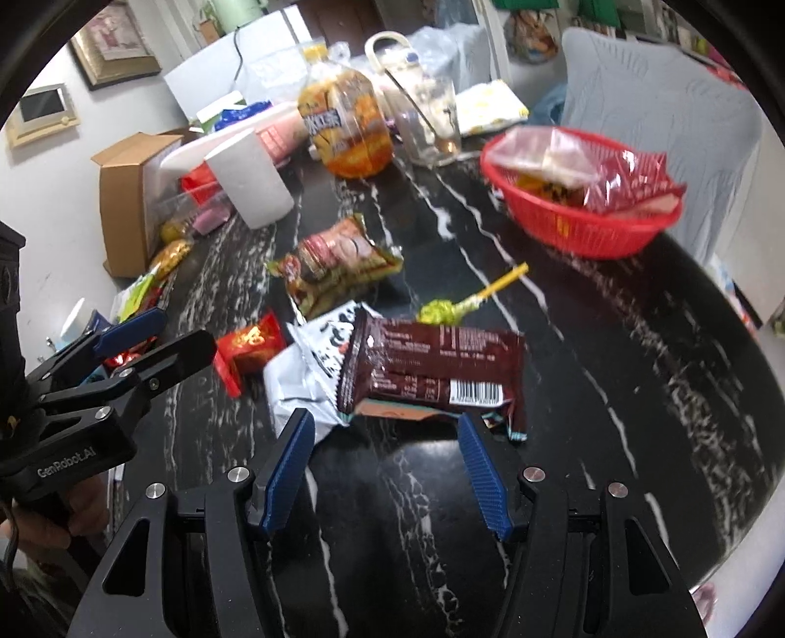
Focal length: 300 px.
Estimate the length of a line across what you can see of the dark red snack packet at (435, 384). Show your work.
True size ≈ 4.6 cm
Edges: (431, 416), (444, 326)
Apparent size = √((444 − 431)² + (416 − 326)²) = 91 px
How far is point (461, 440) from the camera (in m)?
0.113
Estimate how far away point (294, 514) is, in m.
0.152
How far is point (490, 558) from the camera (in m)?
0.112
